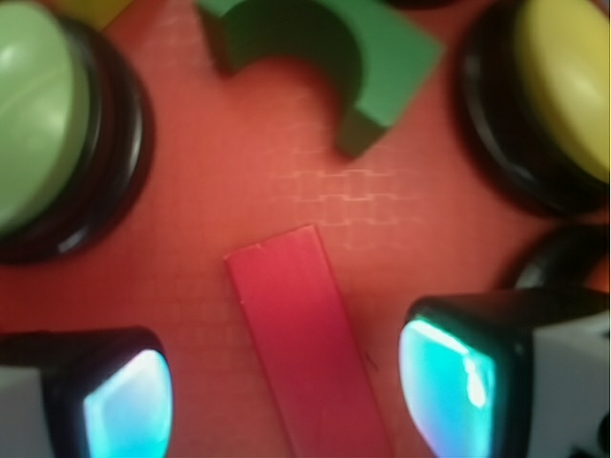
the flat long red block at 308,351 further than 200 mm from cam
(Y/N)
N.
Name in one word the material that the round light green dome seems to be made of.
plastic
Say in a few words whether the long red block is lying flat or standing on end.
lying flat
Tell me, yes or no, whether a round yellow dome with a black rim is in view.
yes
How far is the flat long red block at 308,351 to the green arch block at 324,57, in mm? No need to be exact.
90
